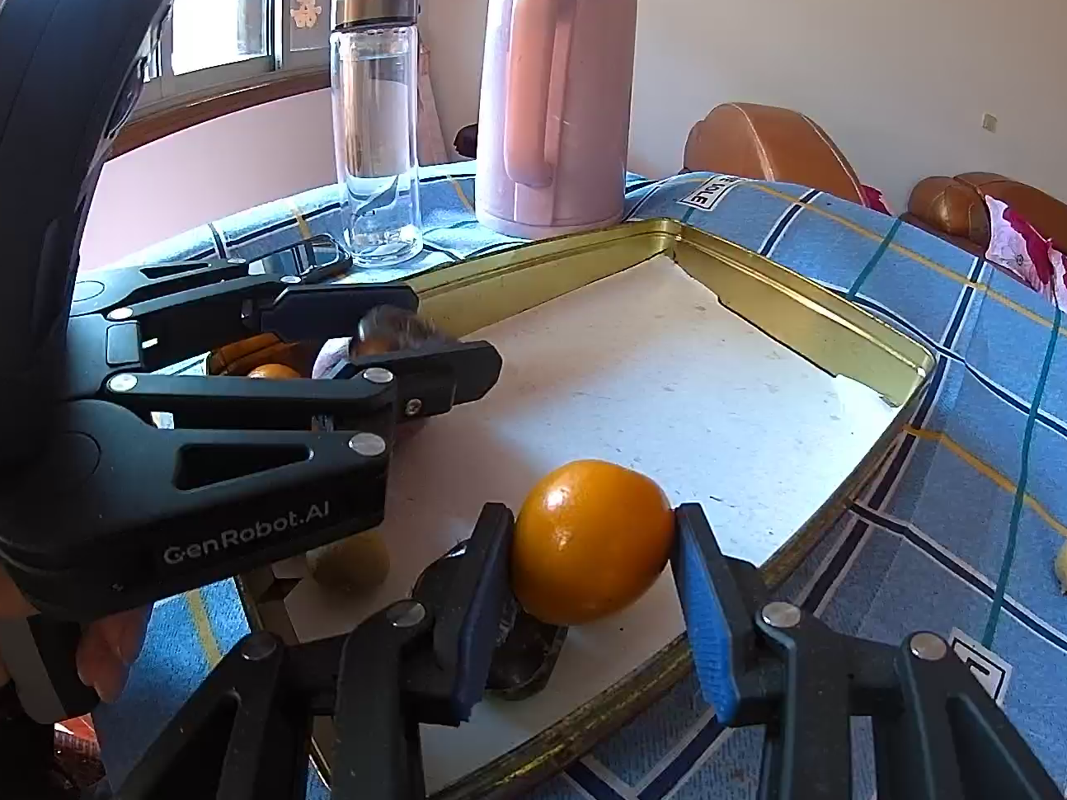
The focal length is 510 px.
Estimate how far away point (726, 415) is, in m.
0.23
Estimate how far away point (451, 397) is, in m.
0.14
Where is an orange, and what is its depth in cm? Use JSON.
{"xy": [593, 534], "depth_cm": 10.1}
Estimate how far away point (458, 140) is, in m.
1.89
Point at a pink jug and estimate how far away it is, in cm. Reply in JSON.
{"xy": [561, 36], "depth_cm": 28.9}
